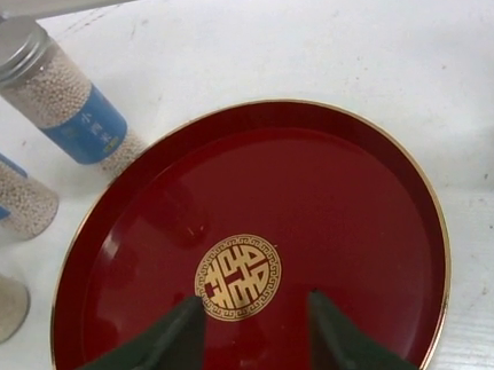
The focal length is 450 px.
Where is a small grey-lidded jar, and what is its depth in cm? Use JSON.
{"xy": [17, 58], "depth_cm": 31.1}
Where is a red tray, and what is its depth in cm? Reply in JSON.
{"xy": [264, 204], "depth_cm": 36.3}
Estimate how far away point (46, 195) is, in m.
0.44
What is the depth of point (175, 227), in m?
0.38
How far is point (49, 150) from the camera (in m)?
0.49
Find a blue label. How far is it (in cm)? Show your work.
Location: (93, 133)
Edge pixels: (66, 151), (114, 109)
Span in pixels = √((114 - 66)² + (151 - 109)²) = 64 px
True span ≈ 5.5 cm
Distance = focal length × true span / span in pixels = 450 × 5.5 / 64 = 38.7 cm
